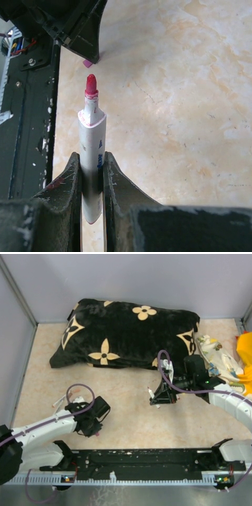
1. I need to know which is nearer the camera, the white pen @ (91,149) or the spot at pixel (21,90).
The white pen @ (91,149)
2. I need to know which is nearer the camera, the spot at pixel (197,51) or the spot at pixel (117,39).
The spot at pixel (197,51)
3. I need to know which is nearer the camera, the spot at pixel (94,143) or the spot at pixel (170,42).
The spot at pixel (94,143)
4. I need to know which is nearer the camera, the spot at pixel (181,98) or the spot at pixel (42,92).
The spot at pixel (181,98)
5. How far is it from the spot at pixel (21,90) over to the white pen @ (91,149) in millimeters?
363 mm
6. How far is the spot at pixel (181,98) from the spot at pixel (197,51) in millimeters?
78 mm
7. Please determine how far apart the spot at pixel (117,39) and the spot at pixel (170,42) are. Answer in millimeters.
93 mm
